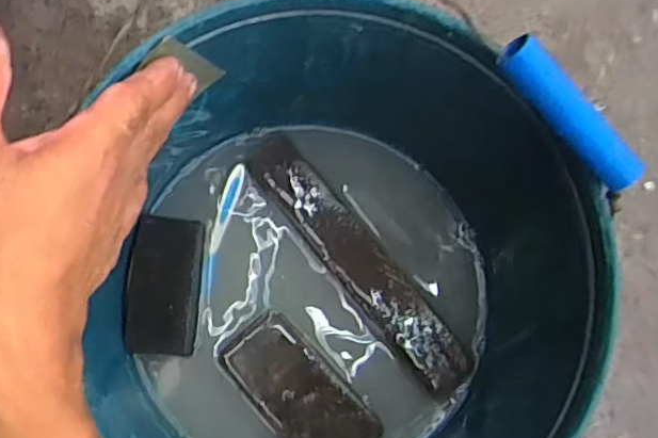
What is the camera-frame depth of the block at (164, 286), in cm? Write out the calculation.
Edges: (169, 217), (157, 356)
Actual size across the view ≈ 10.1 cm
Apparent size = sqrt((169 - 157)^2 + (356 - 217)^2) = 140 px
Focal length ≈ 630 px
Distance from the camera = focal length * actual size / apparent size = 630 * 10.1 / 140 = 45.5 cm
